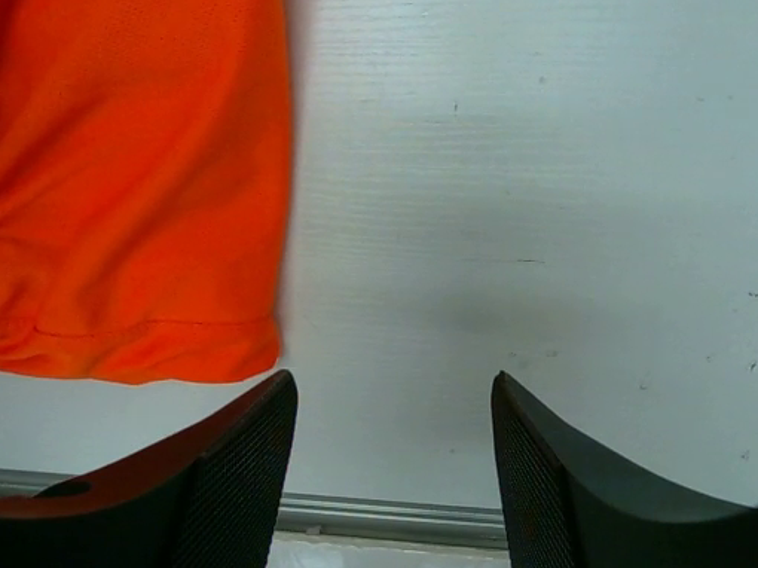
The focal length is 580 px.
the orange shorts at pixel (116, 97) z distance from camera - 24.9 cm
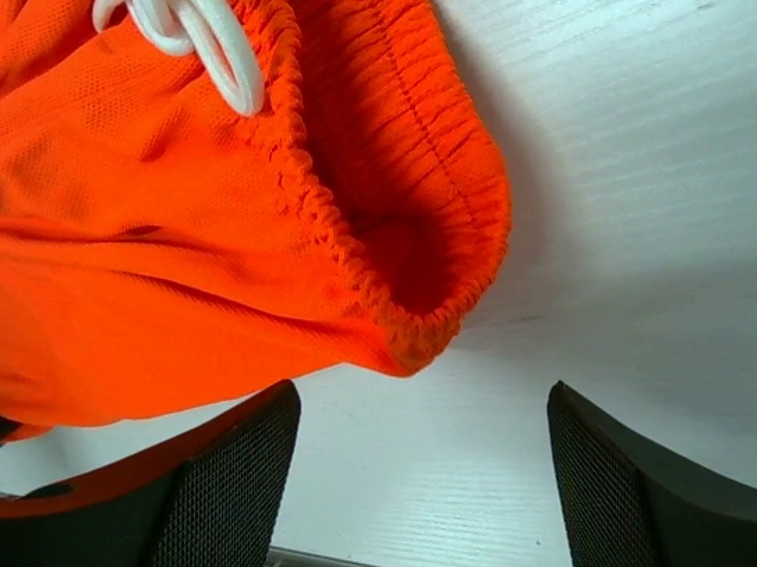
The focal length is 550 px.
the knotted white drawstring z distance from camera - 14.3 cm
